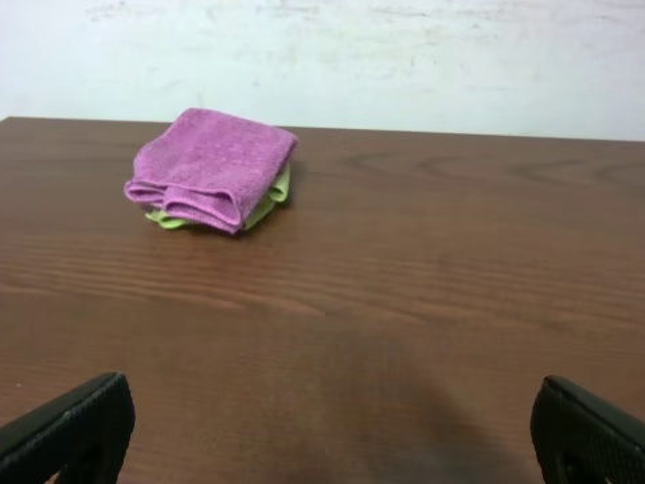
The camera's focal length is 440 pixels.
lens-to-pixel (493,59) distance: 553 mm
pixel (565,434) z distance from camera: 82 mm
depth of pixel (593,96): 560 mm
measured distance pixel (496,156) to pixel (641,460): 522 mm
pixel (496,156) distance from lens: 537 mm
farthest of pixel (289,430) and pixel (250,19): Pixel (250,19)
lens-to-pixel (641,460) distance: 62 mm
